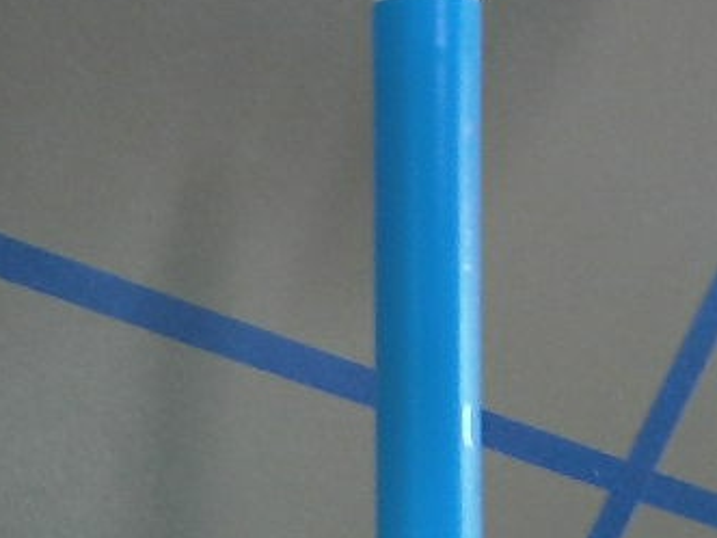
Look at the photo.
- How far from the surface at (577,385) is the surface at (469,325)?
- approx 15.6 centimetres
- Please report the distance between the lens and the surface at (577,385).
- Close to 27.8 centimetres.
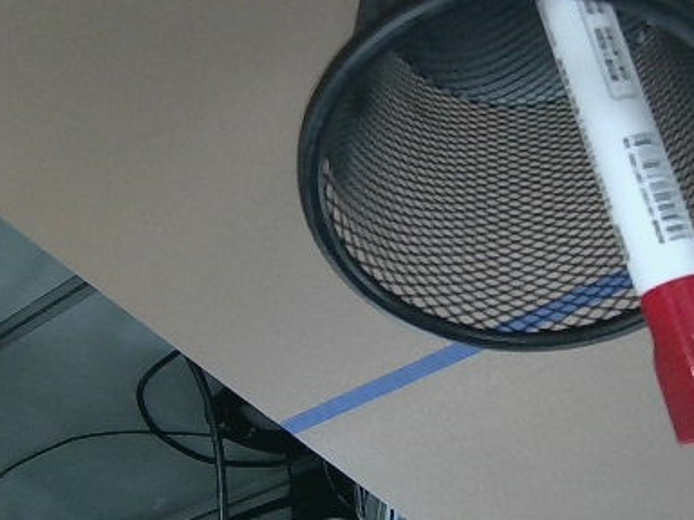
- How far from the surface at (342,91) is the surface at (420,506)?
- approx 32.4 centimetres
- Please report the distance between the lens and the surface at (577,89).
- Close to 15.3 centimetres.
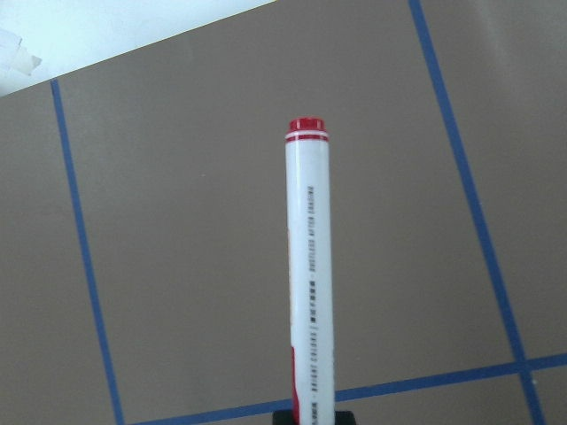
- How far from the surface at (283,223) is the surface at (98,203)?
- approx 20.9 centimetres
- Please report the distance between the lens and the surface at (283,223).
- Close to 40.9 centimetres.
